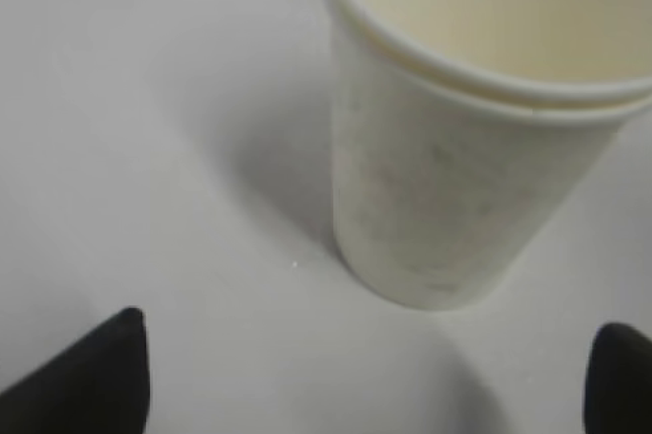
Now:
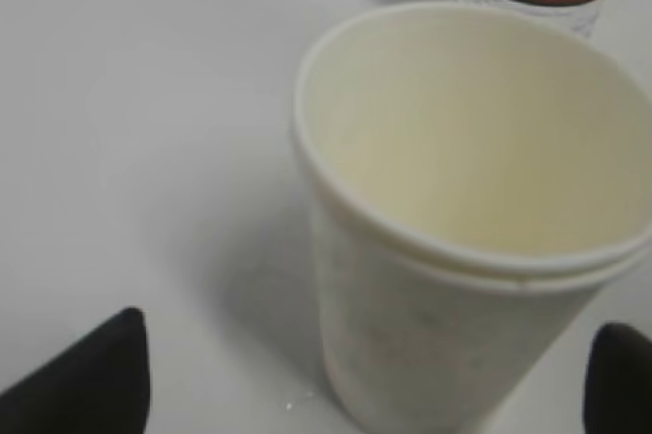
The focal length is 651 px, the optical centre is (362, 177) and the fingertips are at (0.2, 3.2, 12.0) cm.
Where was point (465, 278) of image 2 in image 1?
[485, 103]
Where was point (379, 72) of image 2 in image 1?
out of view
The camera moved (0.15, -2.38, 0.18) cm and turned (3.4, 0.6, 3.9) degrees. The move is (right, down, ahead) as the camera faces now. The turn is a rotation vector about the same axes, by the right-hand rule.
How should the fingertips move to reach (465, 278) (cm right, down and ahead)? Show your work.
Same point in image 1: (485, 103)
Lens distortion: small
Without the rotation = (485, 103) rotated by (-3.4, -0.6, -3.9) degrees = (473, 134)
Shift in y = 134 − 278 = -144 px
Pixels from centre = 134 − 177 = -43 px
Depth = (focal length × move down − pixels from centre × move ahead) / shift = (651 × (-2.38) − (-43) × 0.18) / (-144) = (-1549.38 − (-7.74)) / (-144) = -1541.64 / (-144) = 10.7 cm
Right of the camera = (x − centre x) × depth / focal length = (465 − 362) × 10.7 / 651 = 1.7 cm
Down from the camera = (y − centre y) × depth / focal length = (278 − 177) × 10.7 / 651 = 1.7 cm
Offset = (right, down, depth) − fingertips = (1.7, 1.7, 10.7) − (0.2, 3.2, 12.0) = (1.5, -1.5, -1.3) cm
Between the fingers? no
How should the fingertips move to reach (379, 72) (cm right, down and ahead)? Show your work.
Same point in image 1: out of view, so can't triangulate
Depth by eye ≈ 14.5 cm
Right of the camera = (x − centre x) × depth / focal length = (379 − 362) × 14.5 / 651 = 0.4 cm
Down from the camera = (y − centre y) × depth / focal length = (72 − 177) × 14.5 / 651 = -2.3 cm
Offset = (right, down, depth) − fingertips = (0.4, -2.3, 14.5) − (0.2, 3.2, 12.0) = (0.2, -5.5, 2.5) cm
Between the fingers? no
